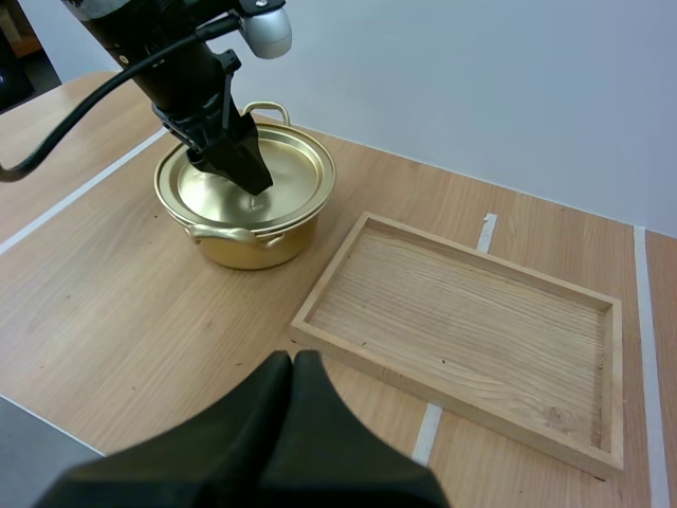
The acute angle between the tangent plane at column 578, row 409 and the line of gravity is 89 degrees.
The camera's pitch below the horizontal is 48 degrees.
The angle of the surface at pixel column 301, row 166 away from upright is 81 degrees.
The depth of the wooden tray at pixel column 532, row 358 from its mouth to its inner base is 15 mm.
